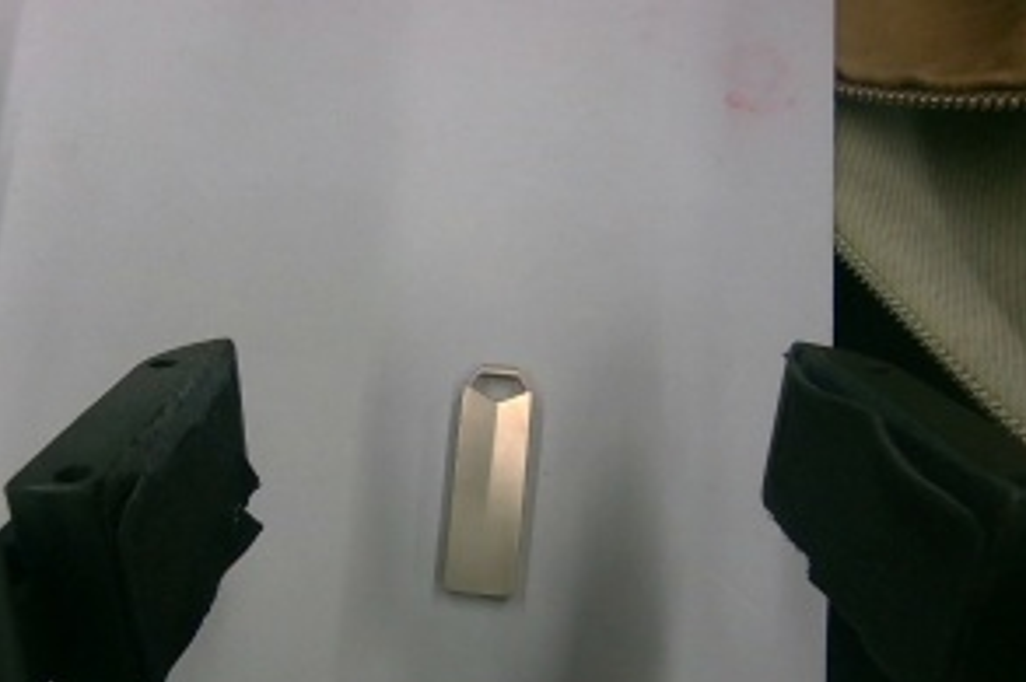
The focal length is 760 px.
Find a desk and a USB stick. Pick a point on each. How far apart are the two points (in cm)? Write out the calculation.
Desk: at (414, 211), depth ≈ 13.7 cm
USB stick: at (491, 484), depth ≈ 12.9 cm
Difference across the image ≈ 5.0 cm
Depth difference = 13.7 − 12.9 = 0.8 cm
Straight-line distance = √(difference across the image² + depth difference²) = √(5.0² + 0.8²) = 5.1 cm
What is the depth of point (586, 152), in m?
0.139
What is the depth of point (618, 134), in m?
0.139
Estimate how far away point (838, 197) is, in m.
0.185
